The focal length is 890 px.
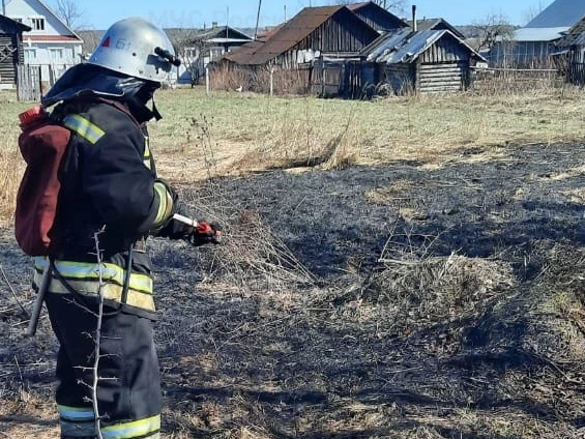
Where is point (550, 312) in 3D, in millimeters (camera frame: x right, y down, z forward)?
(1417, 512, 4954)

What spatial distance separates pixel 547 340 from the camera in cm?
476

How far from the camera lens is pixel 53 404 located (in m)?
4.59

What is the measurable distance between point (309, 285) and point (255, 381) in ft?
5.66

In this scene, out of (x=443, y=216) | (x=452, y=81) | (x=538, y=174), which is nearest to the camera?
(x=443, y=216)

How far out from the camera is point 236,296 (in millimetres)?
6300

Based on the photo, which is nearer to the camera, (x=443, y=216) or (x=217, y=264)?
(x=217, y=264)

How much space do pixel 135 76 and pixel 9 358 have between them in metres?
2.71

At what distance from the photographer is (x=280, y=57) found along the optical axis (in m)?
45.7

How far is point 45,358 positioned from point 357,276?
7.46 feet

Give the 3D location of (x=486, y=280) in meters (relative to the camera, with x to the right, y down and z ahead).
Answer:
(1.25, 0.39, 5.80)

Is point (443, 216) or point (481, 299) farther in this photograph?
point (443, 216)

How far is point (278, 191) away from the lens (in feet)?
33.6

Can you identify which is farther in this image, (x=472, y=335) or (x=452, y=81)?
(x=452, y=81)

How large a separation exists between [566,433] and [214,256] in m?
3.60

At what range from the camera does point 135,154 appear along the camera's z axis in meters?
3.08

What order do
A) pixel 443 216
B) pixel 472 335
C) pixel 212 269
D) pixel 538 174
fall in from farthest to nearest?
pixel 538 174
pixel 443 216
pixel 212 269
pixel 472 335

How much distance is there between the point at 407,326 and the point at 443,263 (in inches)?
28.8

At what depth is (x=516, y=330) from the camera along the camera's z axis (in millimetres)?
4909

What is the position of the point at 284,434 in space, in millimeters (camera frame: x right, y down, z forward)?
(-38, 1000, 4112)

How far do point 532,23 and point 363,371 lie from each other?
50.1 metres

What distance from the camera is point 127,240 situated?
3162 millimetres

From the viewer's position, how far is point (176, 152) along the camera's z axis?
15.2 meters
